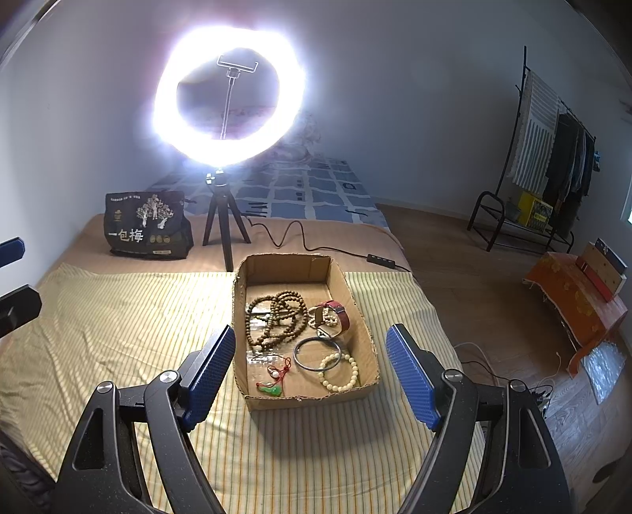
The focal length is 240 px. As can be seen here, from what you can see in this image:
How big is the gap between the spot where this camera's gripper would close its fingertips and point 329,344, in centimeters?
24.9

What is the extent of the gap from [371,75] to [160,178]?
146.9cm

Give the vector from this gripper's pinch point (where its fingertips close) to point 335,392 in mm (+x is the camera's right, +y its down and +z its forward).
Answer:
(32, 137, 162)

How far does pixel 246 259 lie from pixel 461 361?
2.676 ft

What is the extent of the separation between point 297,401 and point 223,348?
0.587ft

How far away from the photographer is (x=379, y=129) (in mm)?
1496

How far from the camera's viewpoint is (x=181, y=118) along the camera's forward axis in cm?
32.7

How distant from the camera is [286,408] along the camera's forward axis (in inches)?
10.67

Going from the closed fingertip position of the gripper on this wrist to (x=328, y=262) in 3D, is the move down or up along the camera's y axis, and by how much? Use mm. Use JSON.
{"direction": "up", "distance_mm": 36}

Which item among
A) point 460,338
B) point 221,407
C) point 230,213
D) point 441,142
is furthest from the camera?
point 441,142

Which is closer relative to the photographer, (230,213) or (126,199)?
(126,199)

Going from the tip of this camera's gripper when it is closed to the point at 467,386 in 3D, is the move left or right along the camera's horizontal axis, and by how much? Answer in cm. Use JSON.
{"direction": "right", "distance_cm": 5.3}

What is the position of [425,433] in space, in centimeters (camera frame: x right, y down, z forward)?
(15.5, 23.3, 24.3)

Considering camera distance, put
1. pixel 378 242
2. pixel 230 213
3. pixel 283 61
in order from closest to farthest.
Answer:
pixel 283 61
pixel 378 242
pixel 230 213

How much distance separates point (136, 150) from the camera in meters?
0.749

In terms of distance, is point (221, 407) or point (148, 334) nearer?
point (221, 407)

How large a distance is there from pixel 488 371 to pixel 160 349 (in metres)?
1.010

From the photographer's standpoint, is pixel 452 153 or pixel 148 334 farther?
pixel 452 153

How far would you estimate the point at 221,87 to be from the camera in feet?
3.529

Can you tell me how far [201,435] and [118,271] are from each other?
414 mm

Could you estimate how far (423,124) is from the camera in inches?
56.65

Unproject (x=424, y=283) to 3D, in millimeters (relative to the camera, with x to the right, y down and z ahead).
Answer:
(543, 99, 1073)

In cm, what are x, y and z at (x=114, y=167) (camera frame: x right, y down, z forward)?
(-73.2, -35.4, 63.4)

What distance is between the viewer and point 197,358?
3.33 inches

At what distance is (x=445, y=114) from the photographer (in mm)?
1368

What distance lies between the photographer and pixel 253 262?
0.428 metres

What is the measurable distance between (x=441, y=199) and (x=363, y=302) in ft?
5.827
